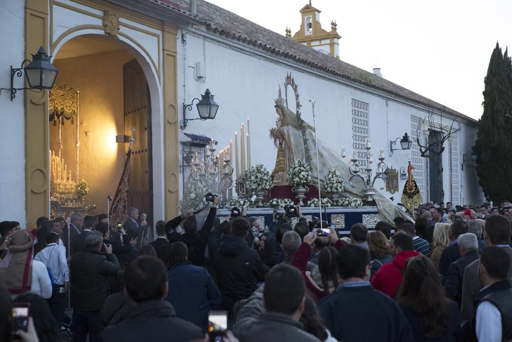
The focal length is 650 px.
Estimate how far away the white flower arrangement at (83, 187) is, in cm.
1473.4
